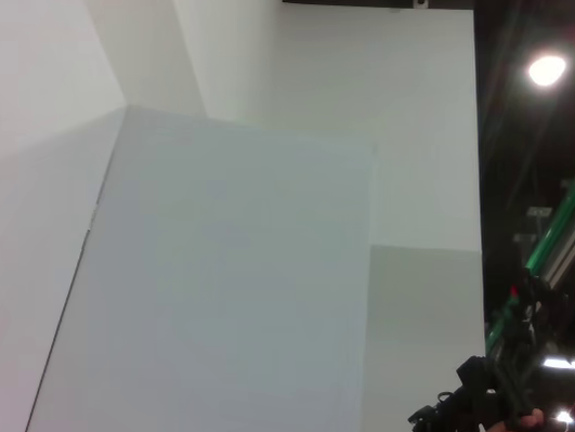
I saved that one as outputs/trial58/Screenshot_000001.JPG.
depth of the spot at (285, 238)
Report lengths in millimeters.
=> 889
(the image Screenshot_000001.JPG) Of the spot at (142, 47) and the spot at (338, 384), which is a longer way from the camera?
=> spot at (142, 47)
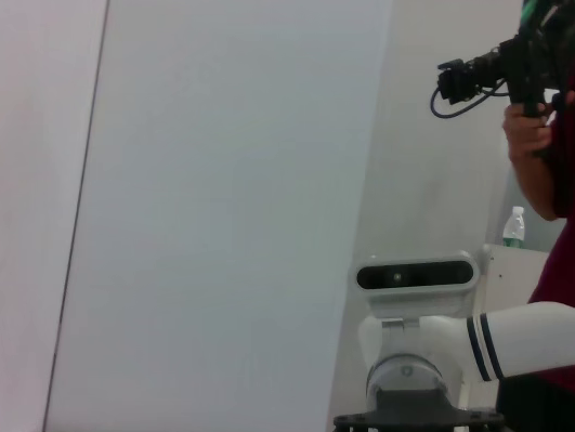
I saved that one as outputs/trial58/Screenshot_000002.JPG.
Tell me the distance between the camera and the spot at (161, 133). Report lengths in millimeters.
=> 933
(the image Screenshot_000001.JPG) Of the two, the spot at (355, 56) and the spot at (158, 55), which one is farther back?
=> spot at (355, 56)
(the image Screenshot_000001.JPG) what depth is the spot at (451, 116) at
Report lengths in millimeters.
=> 2161
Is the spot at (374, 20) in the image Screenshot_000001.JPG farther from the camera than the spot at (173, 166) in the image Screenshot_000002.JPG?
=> Yes
